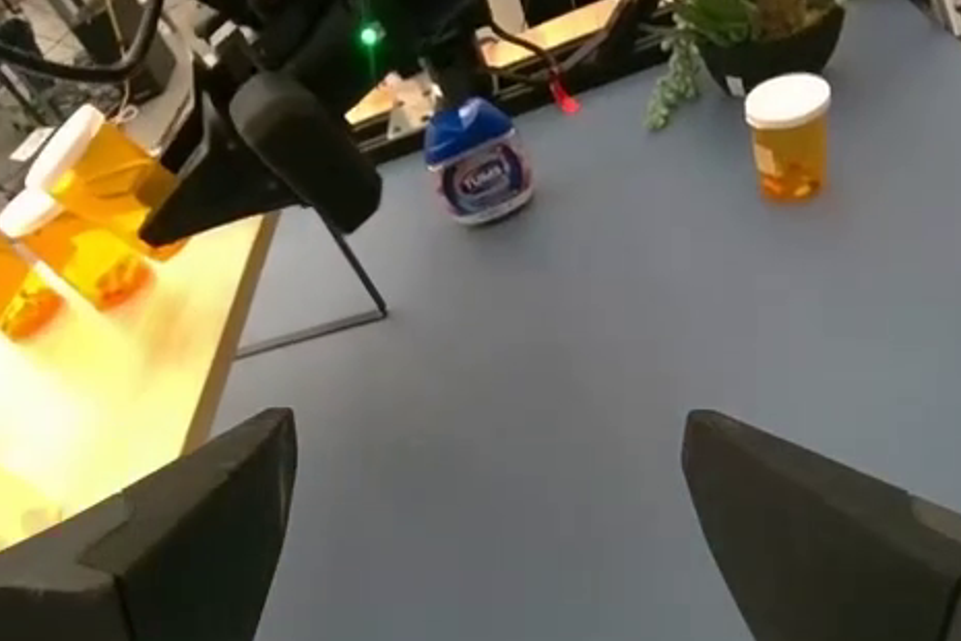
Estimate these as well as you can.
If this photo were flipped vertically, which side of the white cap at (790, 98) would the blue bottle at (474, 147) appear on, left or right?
Left
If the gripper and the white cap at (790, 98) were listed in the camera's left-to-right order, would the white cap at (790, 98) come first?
No
